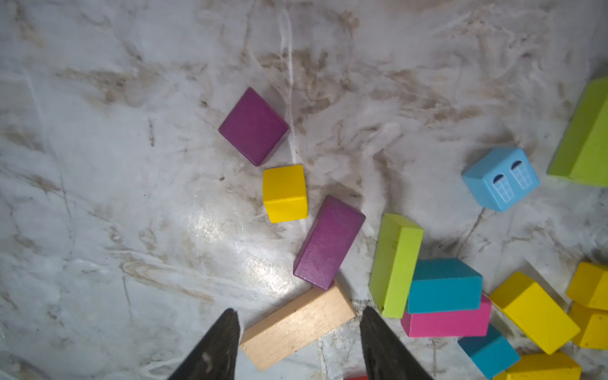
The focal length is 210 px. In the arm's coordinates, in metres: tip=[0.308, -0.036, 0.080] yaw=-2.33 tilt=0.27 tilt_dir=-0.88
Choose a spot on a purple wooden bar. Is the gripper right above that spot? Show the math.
Purple wooden bar: at (329, 242)
Going straight down, the gripper lands at: (298, 256)
Error right in the picture ≈ 0.022 m
Error up in the picture ≈ 0.010 m
Picture right, in the arm's axes = (cos(yaw), sin(yaw)) = (cos(-2.33), sin(-2.33)) = (-0.688, -0.725)
Picture up, in the arm's axes = (-sin(yaw), cos(yaw)) = (0.725, -0.688)
Move = error right · picture right + error up · picture up = 0.022 · (-0.688, -0.725) + 0.010 · (0.725, -0.688) = (-0.008, -0.023) m
Goal = tip + move = (0.308, -0.036) + (-0.008, -0.023) = (0.300, -0.059) m
Length of the move = √((-0.008)² + (-0.023)²) = 0.024 m
Lined up (within 0.02 m)? 0.024 ≥ 0.02, so no
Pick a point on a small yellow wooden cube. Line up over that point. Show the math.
Small yellow wooden cube: at (285, 193)
Going straight down, the gripper lands at: (298, 256)
Error right in the picture ≈ -0.007 m
Error up in the picture ≈ 0.043 m
Picture right, in the arm's axes = (cos(yaw), sin(yaw)) = (cos(-2.33), sin(-2.33)) = (-0.688, -0.725)
Picture up, in the arm's axes = (-sin(yaw), cos(yaw)) = (0.725, -0.688)
Move = error right · picture right + error up · picture up = -0.007 · (-0.688, -0.725) + 0.043 · (0.725, -0.688) = (0.036, -0.025) m
Goal = tip + move = (0.308, -0.036) + (0.036, -0.025) = (0.344, -0.061) m
Length of the move = √(0.036² + (-0.025)²) = 0.044 m
Lined up before the move (within 0.02 m)? 0.044 ≥ 0.02, so no
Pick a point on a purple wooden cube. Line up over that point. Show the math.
Purple wooden cube: at (253, 126)
Going straight down, the gripper lands at: (298, 256)
Error right in the picture ≈ -0.025 m
Error up in the picture ≈ 0.081 m
Picture right, in the arm's axes = (cos(yaw), sin(yaw)) = (cos(-2.33), sin(-2.33)) = (-0.688, -0.725)
Picture up, in the arm's axes = (-sin(yaw), cos(yaw)) = (0.725, -0.688)
Move = error right · picture right + error up · picture up = -0.025 · (-0.688, -0.725) + 0.081 · (0.725, -0.688) = (0.076, -0.038) m
Goal = tip + move = (0.308, -0.036) + (0.076, -0.038) = (0.384, -0.074) m
Length of the move = √(0.076² + (-0.038)²) = 0.085 m
Lined up before the move (within 0.02 m)? 0.085 ≥ 0.02, so no
